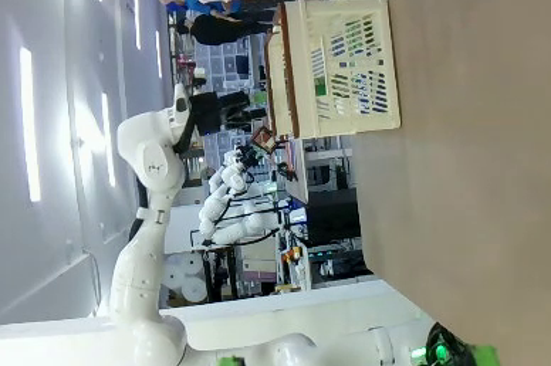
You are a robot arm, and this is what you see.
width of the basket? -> Around 17.7 centimetres
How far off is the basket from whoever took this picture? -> Around 86.0 centimetres
